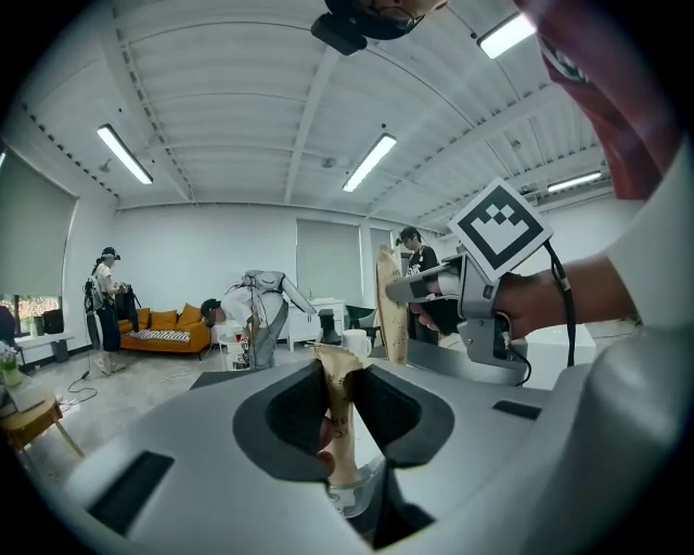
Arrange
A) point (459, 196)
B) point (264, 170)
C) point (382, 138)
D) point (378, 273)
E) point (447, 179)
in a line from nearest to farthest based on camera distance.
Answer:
point (378, 273) < point (382, 138) < point (264, 170) < point (447, 179) < point (459, 196)

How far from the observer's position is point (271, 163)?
1992 millimetres

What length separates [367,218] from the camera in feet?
12.467

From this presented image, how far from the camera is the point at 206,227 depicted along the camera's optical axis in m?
2.410

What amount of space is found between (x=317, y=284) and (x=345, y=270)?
28.17 inches

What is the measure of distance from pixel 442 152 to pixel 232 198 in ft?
11.404

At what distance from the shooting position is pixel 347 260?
11.915 feet

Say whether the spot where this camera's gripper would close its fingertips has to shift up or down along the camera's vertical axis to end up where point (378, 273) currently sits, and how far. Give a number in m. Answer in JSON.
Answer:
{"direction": "up", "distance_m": 0.059}

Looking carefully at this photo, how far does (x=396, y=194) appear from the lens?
9.032 ft

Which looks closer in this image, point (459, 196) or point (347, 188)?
point (347, 188)

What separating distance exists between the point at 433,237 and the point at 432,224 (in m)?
0.523

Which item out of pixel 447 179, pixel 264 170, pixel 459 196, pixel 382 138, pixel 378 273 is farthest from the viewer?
pixel 459 196

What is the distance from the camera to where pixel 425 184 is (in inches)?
103.47

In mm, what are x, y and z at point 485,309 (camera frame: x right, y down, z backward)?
(120, 27, -112)

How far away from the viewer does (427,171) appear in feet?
6.728

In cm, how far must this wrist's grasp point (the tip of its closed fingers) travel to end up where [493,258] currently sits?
13.0

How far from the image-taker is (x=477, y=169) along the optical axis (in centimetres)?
197.5

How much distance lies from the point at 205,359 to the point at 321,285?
2407mm

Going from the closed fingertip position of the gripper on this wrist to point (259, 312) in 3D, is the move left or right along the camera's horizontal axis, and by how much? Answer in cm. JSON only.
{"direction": "left", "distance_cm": 67.2}

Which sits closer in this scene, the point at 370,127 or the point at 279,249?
the point at 370,127

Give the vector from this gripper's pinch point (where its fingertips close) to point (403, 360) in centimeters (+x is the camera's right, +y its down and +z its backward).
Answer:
(8.3, 7.1, -11.1)

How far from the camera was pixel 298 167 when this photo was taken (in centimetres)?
216.3

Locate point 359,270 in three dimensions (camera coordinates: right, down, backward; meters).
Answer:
(0.376, -0.165, -3.751)

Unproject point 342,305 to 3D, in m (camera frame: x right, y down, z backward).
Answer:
(-0.018, 0.493, -2.893)

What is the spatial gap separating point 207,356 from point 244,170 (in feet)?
9.503

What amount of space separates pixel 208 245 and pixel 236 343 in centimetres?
200.1

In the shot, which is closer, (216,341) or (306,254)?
(216,341)
